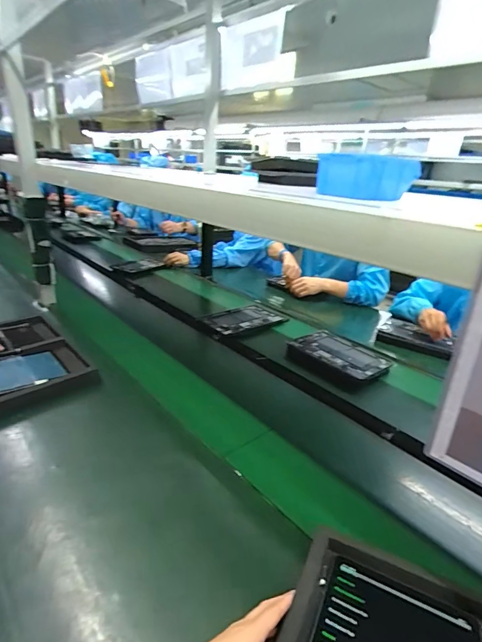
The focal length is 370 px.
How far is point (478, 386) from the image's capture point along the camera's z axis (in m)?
0.33

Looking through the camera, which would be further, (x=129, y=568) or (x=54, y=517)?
(x=54, y=517)

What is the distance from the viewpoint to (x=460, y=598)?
0.45 metres

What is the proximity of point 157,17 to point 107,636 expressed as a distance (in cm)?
197.2

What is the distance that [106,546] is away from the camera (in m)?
0.53

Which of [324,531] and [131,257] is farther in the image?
[131,257]

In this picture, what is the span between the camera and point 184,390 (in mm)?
887

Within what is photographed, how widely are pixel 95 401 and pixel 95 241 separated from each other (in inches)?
64.34

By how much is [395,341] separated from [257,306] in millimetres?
496

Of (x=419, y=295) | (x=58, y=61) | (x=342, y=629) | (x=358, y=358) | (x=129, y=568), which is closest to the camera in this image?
(x=342, y=629)

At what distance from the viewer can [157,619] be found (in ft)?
1.48

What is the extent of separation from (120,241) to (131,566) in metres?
1.98

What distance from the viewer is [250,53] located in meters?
1.31

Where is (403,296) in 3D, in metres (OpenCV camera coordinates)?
(0.630, -0.095, 1.453)

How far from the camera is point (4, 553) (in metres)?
0.51

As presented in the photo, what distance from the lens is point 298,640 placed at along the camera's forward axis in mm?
408

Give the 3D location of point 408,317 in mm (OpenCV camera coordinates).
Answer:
(595, -11, 1328)

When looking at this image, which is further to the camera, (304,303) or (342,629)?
(304,303)

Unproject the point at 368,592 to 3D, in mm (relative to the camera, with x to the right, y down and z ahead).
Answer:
(155, 332, 457)

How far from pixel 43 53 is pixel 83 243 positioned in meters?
0.99

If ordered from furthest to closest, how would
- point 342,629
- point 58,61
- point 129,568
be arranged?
point 58,61 → point 129,568 → point 342,629

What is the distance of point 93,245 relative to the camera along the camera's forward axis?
2.15m

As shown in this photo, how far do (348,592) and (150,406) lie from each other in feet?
1.71
